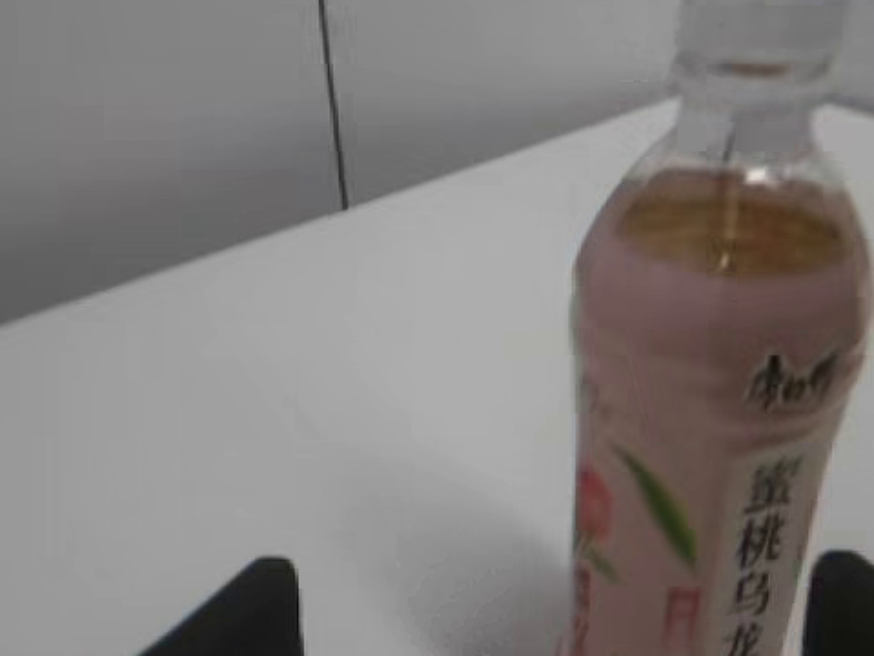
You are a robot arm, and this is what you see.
What's the camera's distance to the bottle at <723, 476>?

188 mm.

I need to line up with the bottle at <723, 476>. How far sideways?

Right: 37 mm.

